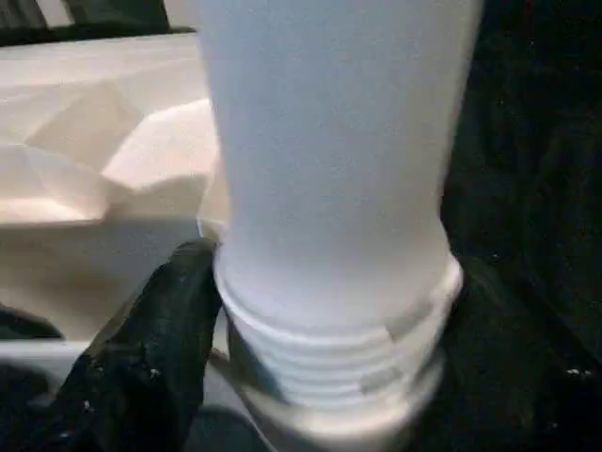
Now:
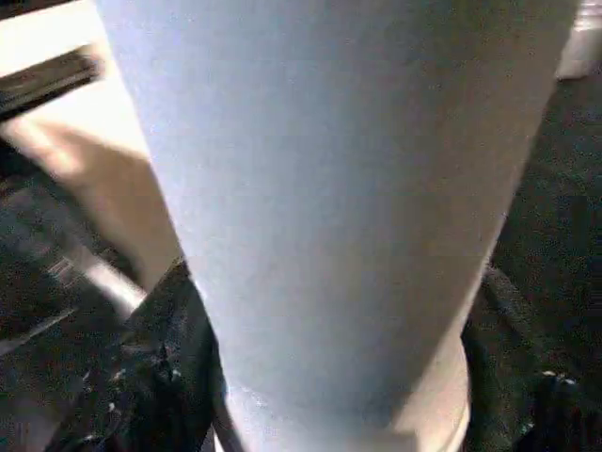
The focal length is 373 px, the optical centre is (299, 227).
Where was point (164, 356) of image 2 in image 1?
on the gripper
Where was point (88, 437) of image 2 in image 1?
on the gripper
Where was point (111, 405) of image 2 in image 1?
on the gripper
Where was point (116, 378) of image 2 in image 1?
on the gripper
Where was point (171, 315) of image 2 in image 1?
on the gripper
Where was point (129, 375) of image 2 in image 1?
on the gripper
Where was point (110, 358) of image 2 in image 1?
on the gripper
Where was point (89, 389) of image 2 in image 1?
on the gripper
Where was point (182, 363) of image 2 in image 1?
on the gripper
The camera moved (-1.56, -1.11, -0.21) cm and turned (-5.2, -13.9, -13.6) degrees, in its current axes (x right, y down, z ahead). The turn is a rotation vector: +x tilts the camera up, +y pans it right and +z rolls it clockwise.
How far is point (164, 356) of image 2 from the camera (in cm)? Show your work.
Same point in image 1: it moves with the camera, so can't triangulate
Depth ≈ 6.5 cm
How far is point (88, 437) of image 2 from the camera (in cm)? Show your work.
Same point in image 1: it moves with the camera, so can't triangulate
Depth ≈ 5.3 cm
